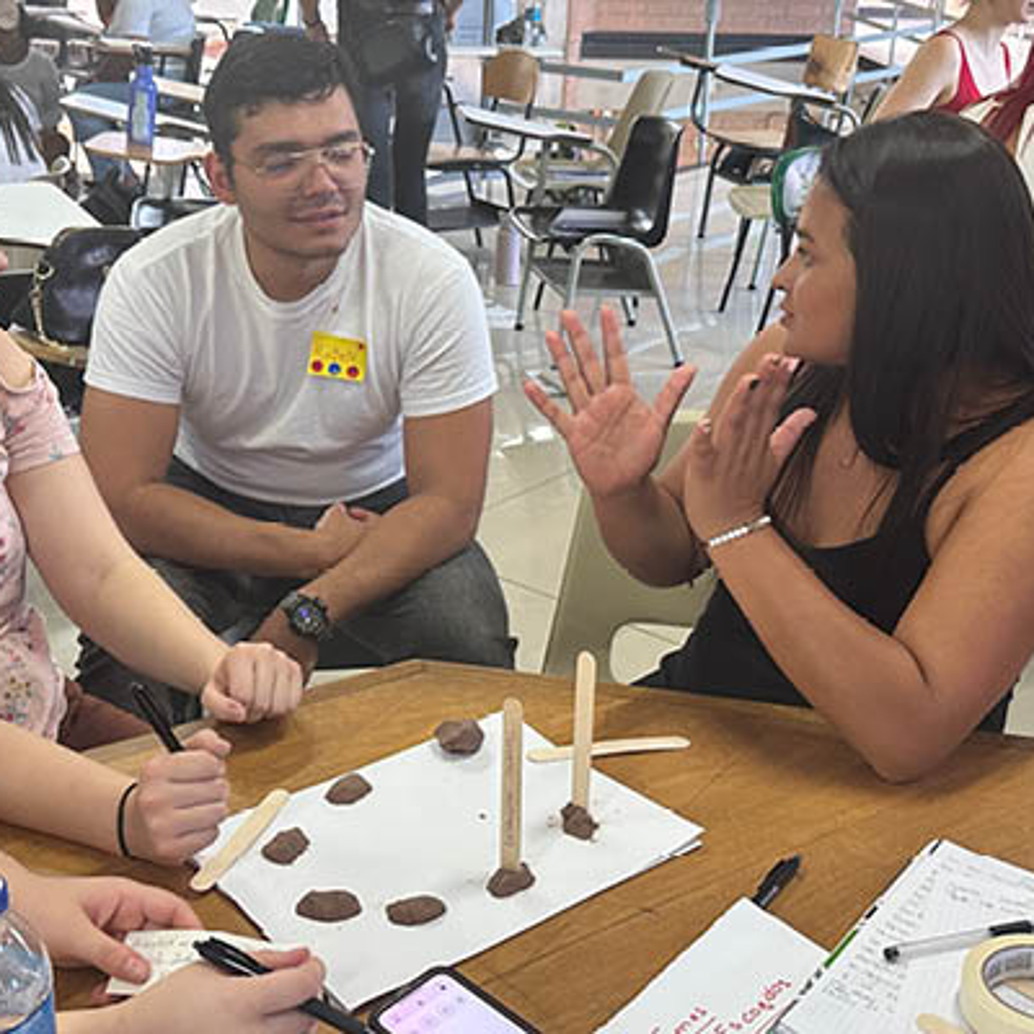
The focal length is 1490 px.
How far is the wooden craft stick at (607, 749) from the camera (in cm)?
143.2
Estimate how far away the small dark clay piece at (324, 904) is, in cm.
118.2
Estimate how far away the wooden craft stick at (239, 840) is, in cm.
127.1
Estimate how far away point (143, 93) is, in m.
4.965
